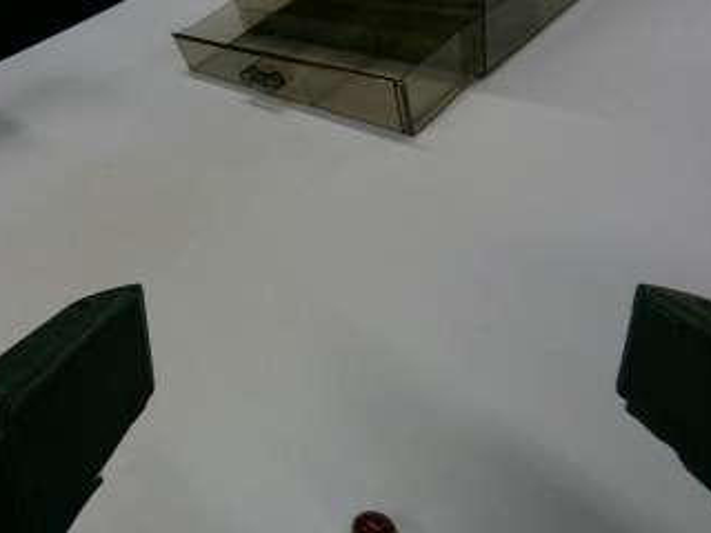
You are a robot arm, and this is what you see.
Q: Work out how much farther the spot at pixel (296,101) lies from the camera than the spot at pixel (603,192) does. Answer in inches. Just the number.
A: 4.3
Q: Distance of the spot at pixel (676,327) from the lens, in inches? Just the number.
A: 3.0
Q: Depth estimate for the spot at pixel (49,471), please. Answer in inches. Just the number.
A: 2.4
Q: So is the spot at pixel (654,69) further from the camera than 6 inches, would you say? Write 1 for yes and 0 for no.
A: 1
